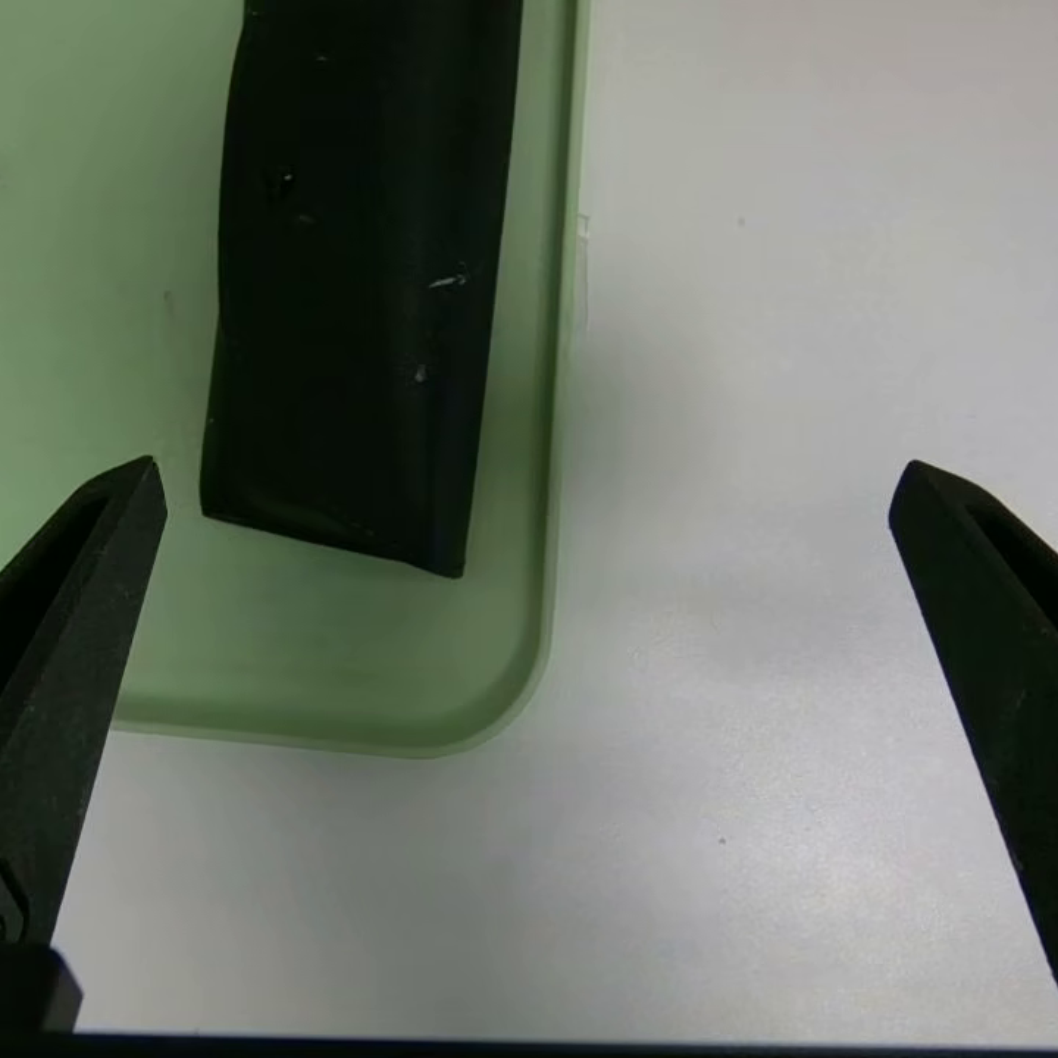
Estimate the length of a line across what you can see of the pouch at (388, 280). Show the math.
Actual size ≈ 6.5 cm
Edges: (219, 265), (494, 290)
Size in the image = √((494 − 219)² + (290 − 265)²) = 276 px
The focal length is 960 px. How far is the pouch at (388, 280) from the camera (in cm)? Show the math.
Depth = focal length × actual size ÷ size in the image = 960 × 6.5 ÷ 276 = 22.6 cm
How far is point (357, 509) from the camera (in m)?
0.220
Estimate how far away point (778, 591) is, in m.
0.241
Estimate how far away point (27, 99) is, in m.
0.262
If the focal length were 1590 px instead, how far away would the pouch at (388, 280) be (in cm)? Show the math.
Depth = focal length × actual size ÷ size in the image = 1590 × 6.5 ÷ 276 = 37.4 cm
